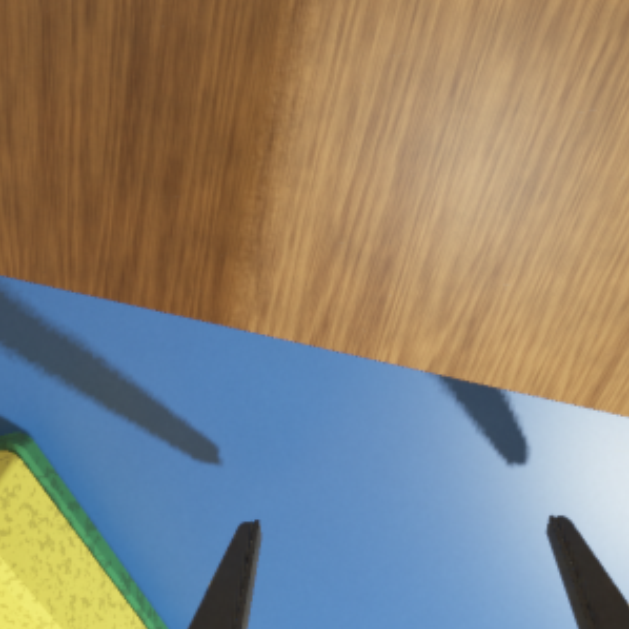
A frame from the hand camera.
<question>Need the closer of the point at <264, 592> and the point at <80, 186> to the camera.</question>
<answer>The closer one is the point at <264, 592>.</answer>
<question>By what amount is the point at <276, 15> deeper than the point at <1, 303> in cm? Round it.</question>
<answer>Around 62 cm deeper.</answer>
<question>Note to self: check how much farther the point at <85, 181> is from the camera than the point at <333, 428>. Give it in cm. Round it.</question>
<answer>I'd say 72 cm.</answer>
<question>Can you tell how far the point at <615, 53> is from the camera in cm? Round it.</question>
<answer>About 75 cm from the camera.</answer>
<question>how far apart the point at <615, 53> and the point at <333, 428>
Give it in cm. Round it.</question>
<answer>Around 76 cm, point to point.</answer>
